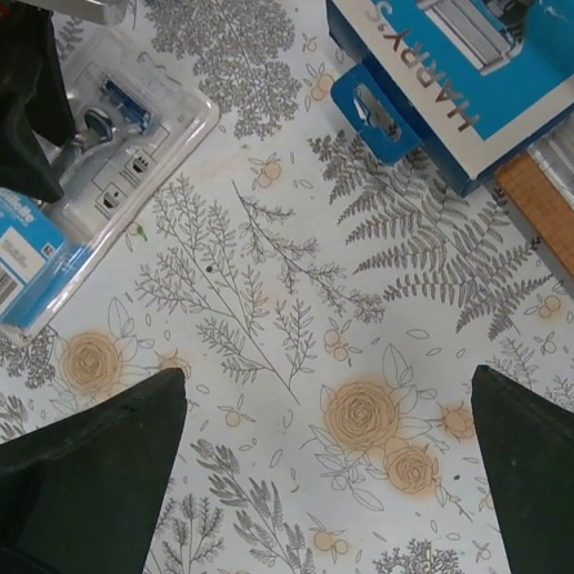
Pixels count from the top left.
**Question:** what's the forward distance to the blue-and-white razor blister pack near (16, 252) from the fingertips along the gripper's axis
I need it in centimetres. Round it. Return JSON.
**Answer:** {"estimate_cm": 14}

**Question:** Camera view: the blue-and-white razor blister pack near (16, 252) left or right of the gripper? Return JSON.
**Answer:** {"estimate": "left"}

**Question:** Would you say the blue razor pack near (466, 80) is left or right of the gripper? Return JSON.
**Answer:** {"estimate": "right"}

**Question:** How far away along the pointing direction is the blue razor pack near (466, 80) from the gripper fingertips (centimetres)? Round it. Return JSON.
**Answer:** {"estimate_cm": 15}

